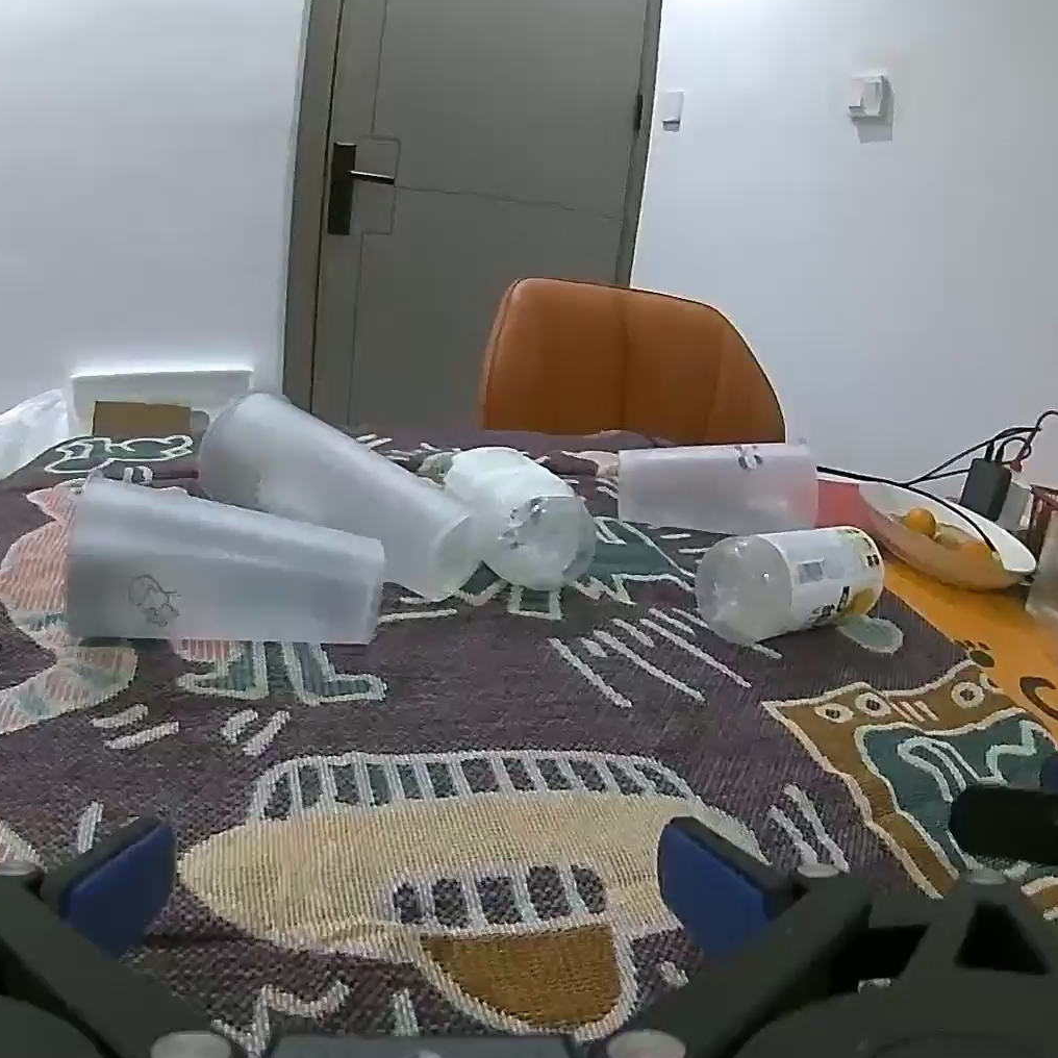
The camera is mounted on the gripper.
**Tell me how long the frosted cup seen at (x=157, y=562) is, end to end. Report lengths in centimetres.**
14.8 cm

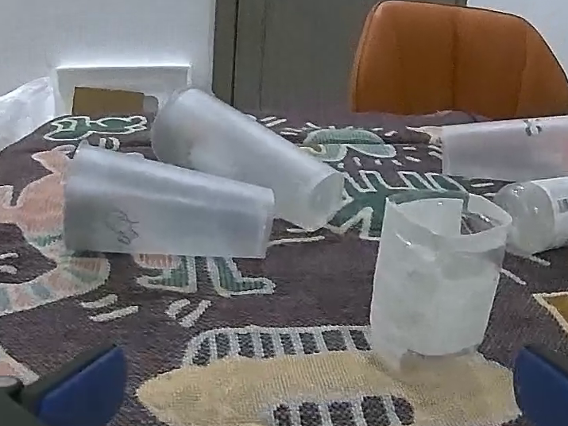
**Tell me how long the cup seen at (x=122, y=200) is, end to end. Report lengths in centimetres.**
14.9 cm

